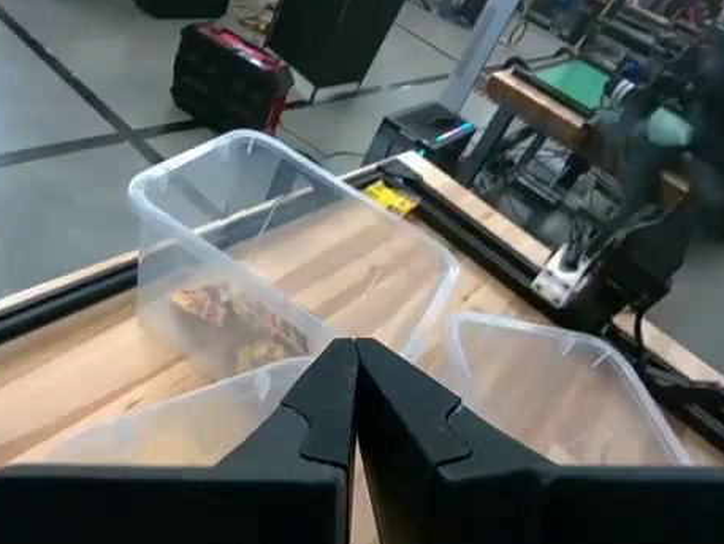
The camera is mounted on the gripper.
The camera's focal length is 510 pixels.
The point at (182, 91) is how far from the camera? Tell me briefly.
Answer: In camera coordinates, the point at (182, 91) has a depth of 252.0 centimeters.
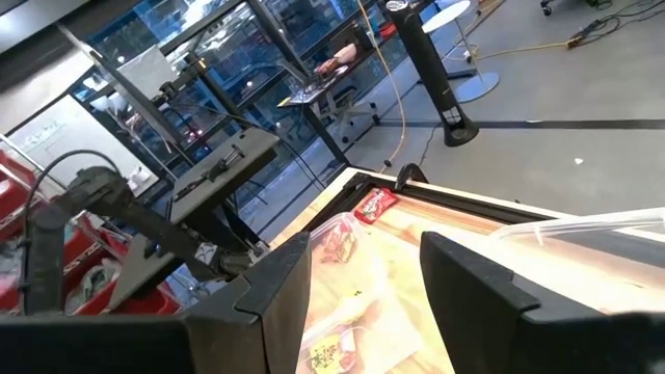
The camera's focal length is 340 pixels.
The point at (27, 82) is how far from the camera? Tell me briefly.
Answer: In camera coordinates, the point at (27, 82) has a depth of 271.8 centimeters.
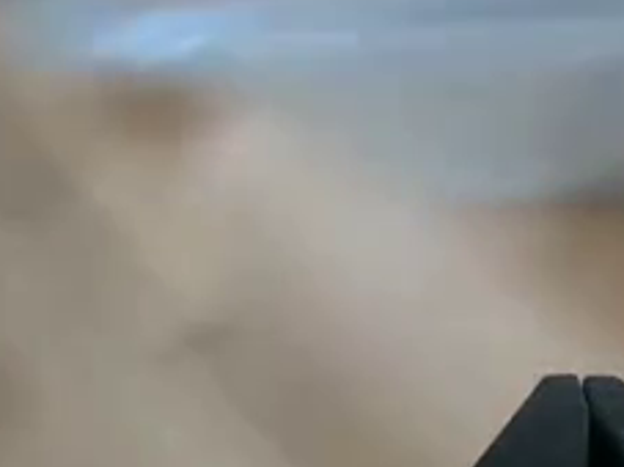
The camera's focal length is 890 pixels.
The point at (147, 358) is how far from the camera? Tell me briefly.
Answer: In camera coordinates, the point at (147, 358) has a depth of 35.4 centimeters.
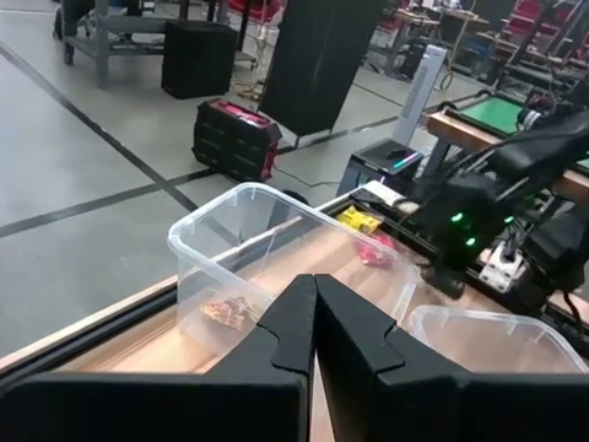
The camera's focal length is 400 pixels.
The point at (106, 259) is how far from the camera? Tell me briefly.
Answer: In camera coordinates, the point at (106, 259) has a depth of 180.7 centimeters.
